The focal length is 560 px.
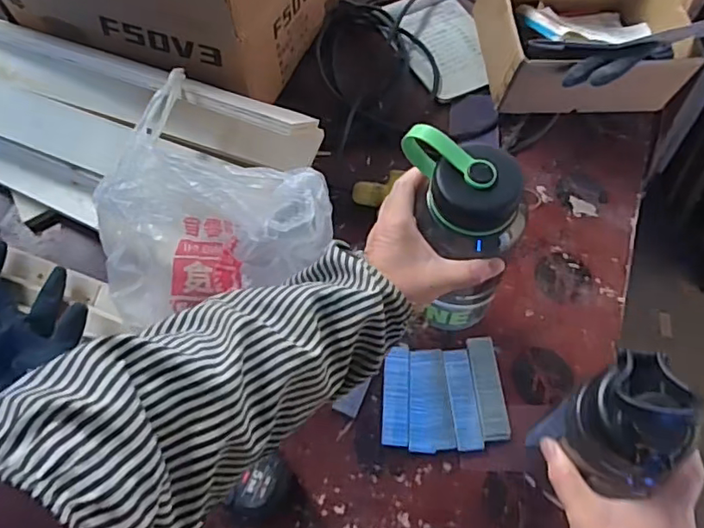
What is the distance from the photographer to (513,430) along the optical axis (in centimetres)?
62.2

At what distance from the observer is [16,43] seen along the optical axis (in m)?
0.703

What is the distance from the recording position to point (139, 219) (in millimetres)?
549

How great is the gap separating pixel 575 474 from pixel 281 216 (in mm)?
319

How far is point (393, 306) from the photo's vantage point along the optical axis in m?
0.439

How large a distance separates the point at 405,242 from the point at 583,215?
0.375m

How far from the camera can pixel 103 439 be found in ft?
0.929

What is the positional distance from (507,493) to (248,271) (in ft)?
1.134

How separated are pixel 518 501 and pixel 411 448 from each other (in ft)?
0.377

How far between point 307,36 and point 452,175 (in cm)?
44.7

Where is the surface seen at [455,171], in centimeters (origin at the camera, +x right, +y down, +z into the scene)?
(8.0, -7.3, 43.1)

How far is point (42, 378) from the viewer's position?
0.294m

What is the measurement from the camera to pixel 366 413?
635 millimetres

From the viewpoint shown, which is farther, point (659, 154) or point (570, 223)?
point (659, 154)

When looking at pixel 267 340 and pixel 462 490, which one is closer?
pixel 267 340

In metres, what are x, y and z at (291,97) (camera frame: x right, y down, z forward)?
(-0.087, -0.238, 0.776)

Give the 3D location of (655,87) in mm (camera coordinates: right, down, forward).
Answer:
(414, -242, 754)

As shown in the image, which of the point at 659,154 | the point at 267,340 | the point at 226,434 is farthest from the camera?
the point at 659,154

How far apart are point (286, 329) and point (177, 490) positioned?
0.380ft

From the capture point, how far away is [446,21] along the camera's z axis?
86.5 centimetres

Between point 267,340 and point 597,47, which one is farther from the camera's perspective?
point 597,47

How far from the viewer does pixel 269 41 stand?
2.274ft

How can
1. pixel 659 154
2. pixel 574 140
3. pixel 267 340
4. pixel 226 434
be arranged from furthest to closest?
pixel 659 154 > pixel 574 140 > pixel 267 340 > pixel 226 434
